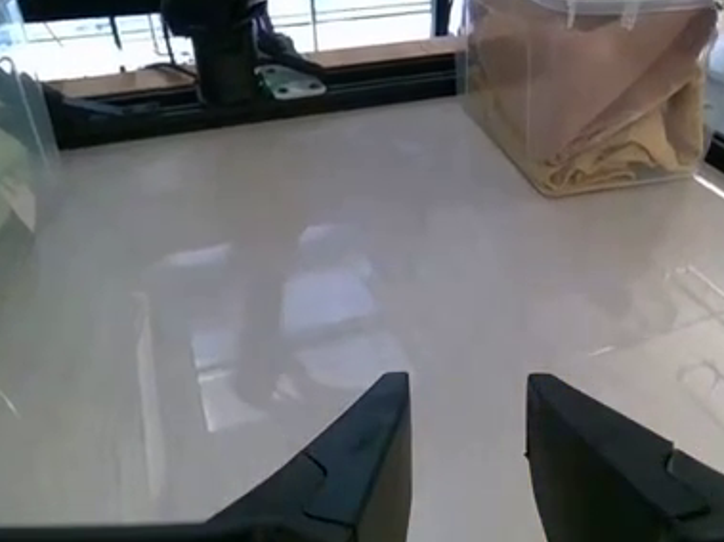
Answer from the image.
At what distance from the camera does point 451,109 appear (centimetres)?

62 cm or so.

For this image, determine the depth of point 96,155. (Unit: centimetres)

Roughly 56 cm from the viewpoint.

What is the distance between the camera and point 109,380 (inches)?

Looks like 13 in.

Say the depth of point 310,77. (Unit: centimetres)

Depth: 64 cm.

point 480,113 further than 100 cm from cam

no

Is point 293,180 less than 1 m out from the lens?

yes

